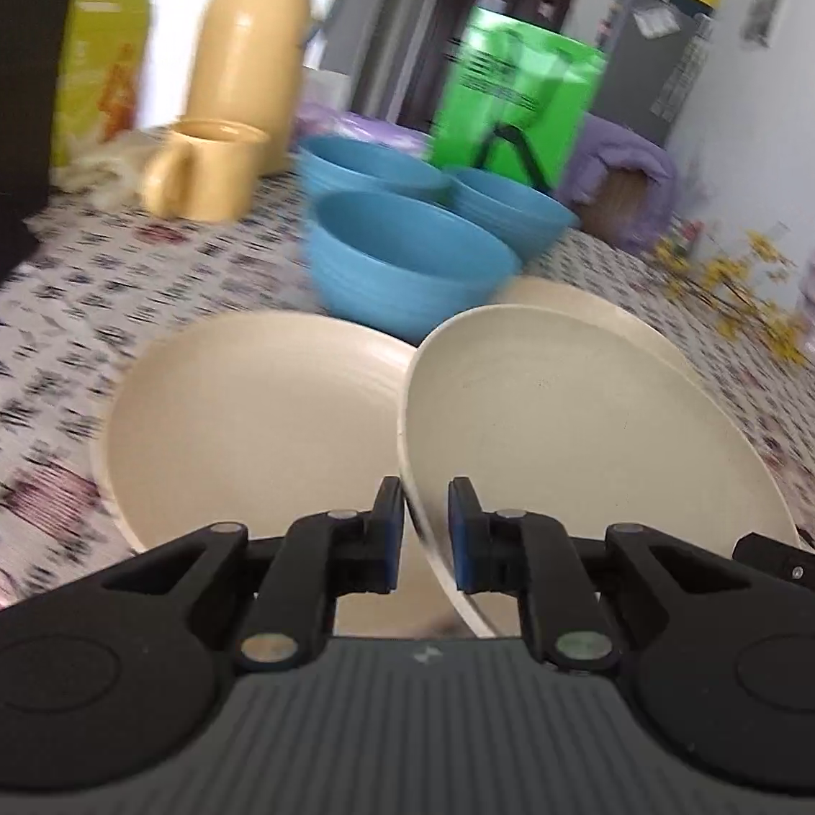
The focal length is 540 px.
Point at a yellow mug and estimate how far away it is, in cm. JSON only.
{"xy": [209, 163], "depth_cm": 41.6}
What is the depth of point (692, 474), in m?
0.225
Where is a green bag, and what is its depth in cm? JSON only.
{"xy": [521, 88], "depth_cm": 62.9}
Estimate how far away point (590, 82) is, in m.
0.608
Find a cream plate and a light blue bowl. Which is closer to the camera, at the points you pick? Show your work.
Cream plate: at (561, 420), depth: about 22.9 cm
Light blue bowl: at (381, 283), depth: about 30.8 cm
Compare the depths: 22.9 < 30.8
Closer: cream plate
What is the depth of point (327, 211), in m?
0.381
